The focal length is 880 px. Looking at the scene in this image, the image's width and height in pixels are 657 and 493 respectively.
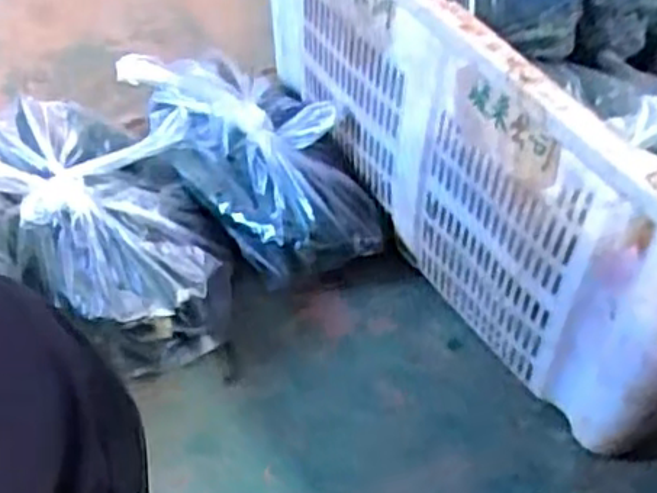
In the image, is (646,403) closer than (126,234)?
Yes

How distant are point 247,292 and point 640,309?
41.2cm

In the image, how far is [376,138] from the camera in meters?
0.933

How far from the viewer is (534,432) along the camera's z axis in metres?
0.883

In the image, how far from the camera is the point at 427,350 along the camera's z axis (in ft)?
3.053

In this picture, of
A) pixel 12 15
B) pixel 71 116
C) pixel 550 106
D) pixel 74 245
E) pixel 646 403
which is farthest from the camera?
pixel 12 15

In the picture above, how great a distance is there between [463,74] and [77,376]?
18.54 inches

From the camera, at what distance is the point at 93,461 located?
0.378 m

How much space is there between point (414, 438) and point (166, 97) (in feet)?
1.554

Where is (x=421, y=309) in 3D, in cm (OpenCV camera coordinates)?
(9.9, 6.8, 95.9)

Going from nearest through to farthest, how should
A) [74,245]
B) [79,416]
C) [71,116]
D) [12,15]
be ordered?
1. [79,416]
2. [74,245]
3. [71,116]
4. [12,15]

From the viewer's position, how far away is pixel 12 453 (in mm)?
358

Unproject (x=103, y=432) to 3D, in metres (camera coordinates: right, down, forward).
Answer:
(-0.101, 0.084, 0.388)

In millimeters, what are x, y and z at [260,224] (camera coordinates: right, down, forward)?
(-73, -24, 934)

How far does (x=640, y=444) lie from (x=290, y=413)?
1.084 ft

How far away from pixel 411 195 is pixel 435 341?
156mm

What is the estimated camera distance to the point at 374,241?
3.128ft

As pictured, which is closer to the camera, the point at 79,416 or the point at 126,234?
the point at 79,416

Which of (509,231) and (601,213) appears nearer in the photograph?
(601,213)

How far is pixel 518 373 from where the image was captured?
89.6 cm

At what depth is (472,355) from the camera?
930 millimetres

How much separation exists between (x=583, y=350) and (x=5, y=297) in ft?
1.783

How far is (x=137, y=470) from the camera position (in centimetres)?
43.8
